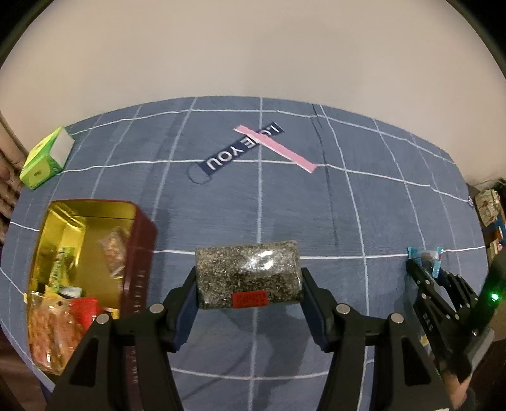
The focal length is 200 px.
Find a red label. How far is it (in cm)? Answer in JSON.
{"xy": [249, 299], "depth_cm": 9.6}
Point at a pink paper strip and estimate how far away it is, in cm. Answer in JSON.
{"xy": [275, 148], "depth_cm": 25.9}
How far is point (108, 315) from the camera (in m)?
0.061
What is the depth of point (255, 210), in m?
0.217
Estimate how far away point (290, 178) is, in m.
0.237
